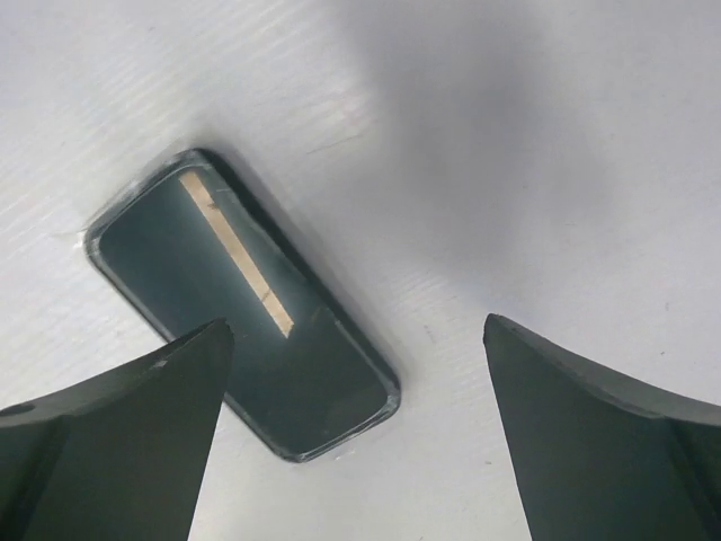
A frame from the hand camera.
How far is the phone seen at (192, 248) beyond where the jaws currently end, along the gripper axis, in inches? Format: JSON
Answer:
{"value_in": 1.9}
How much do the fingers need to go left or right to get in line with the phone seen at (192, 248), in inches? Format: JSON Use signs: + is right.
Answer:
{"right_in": -2.8}
